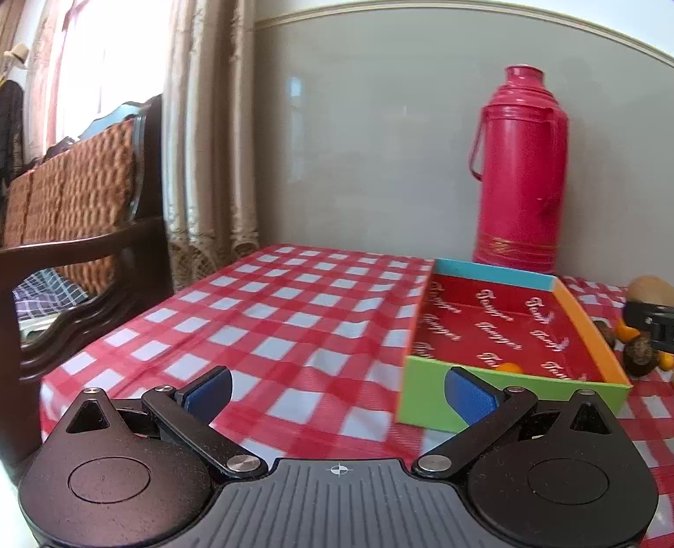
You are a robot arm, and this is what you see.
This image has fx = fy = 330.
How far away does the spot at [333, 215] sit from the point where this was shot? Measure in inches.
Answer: 26.3
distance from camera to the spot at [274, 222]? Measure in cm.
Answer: 71.9
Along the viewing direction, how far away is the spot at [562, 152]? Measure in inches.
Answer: 13.1
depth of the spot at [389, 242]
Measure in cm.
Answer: 64.2
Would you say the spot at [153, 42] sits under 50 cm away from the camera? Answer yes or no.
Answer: No.
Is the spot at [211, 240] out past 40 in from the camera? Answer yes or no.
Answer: No.
